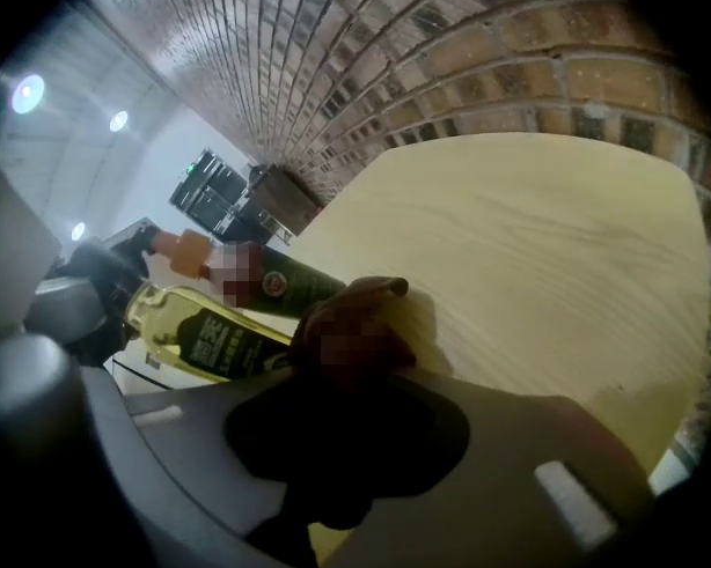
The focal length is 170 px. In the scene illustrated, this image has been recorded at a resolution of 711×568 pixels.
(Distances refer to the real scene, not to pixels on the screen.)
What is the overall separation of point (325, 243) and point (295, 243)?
6.56 inches

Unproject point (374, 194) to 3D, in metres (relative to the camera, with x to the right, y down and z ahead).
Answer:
(0.036, -0.165, 0.300)

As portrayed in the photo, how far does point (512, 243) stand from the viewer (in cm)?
10.8

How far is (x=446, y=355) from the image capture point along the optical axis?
10.5cm

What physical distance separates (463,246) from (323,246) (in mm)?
236

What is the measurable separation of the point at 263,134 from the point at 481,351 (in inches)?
69.12

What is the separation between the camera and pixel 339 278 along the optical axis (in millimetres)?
226

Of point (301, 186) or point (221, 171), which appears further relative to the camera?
point (221, 171)

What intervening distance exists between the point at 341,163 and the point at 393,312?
80.1 cm

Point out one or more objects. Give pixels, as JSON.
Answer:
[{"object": "orange cap", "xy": [188, 252]}, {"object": "table", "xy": [535, 252]}, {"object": "dark brown cloth", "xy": [368, 301]}]

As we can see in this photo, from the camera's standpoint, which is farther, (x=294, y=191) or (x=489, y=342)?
(x=294, y=191)

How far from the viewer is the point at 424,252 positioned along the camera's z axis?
161mm

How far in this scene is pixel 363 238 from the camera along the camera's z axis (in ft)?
0.795

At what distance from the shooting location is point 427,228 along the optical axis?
0.572 feet

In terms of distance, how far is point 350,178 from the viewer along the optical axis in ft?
2.559

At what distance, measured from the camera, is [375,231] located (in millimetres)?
231

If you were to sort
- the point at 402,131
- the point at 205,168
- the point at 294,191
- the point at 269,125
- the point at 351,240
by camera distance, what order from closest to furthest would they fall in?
the point at 351,240
the point at 402,131
the point at 269,125
the point at 294,191
the point at 205,168

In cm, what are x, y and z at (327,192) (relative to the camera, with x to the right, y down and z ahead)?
(-23.1, -75.2, 131.8)
